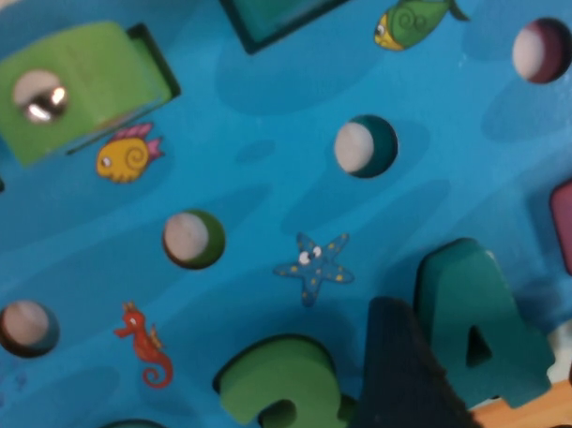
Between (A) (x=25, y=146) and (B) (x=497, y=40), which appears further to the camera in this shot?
(B) (x=497, y=40)

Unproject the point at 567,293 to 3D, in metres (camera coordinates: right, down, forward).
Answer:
(0.058, 0.016, 0.118)

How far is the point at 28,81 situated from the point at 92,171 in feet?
0.118

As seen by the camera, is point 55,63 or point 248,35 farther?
point 248,35

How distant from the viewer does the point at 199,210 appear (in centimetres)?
10.7

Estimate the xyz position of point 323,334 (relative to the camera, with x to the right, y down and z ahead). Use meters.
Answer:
(0.007, 0.024, 0.114)

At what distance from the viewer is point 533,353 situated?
114 millimetres

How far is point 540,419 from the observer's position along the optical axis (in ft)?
0.411

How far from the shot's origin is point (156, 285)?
109 millimetres

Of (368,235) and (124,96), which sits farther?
(368,235)

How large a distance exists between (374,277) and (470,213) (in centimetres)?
2.2

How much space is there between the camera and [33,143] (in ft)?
0.235

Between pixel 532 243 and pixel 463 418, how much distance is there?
0.057 meters

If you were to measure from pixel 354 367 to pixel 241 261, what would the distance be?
3.3 centimetres

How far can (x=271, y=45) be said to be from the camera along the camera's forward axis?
0.100 metres

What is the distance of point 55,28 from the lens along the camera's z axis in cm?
9.5

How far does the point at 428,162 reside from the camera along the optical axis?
108mm

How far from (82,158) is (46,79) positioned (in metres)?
0.035

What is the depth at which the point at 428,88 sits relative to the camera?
105 mm

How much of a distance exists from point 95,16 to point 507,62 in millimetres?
73

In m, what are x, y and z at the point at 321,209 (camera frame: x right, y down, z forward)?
(0.007, -0.001, 0.108)
